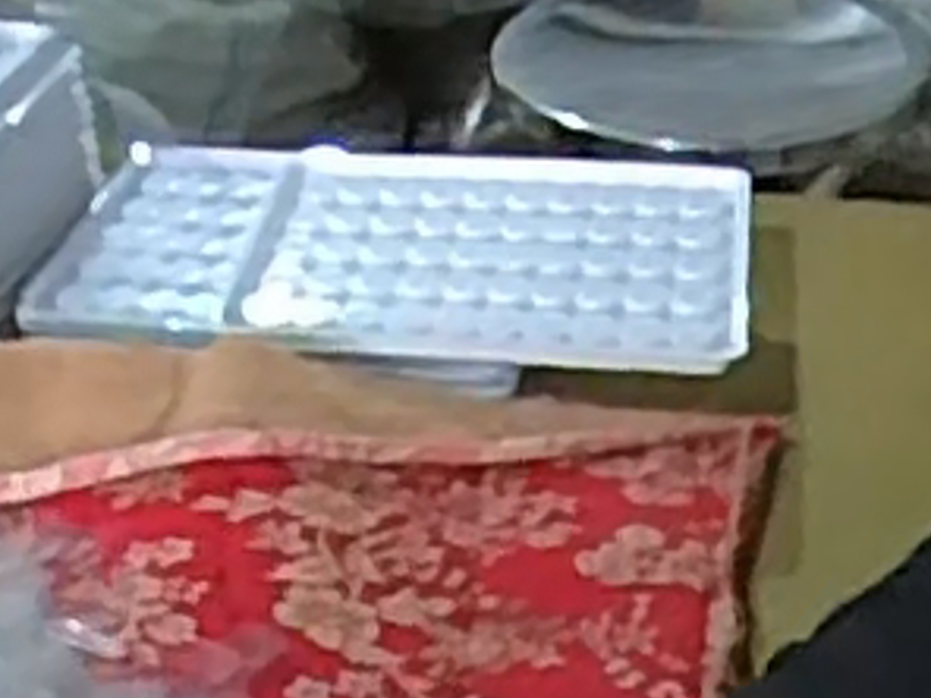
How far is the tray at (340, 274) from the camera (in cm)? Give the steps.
Opposite edges: (50, 255), (750, 288)
Real size ~ 18.6 cm
Size in the image = sqrt((750 - 50)**2 + (288 - 255)**2) = 701 px
Focal length ~ 1920 px
Depth = focal length * real size / size in the image = 1920 * 18.6 / 701 = 50.9 cm
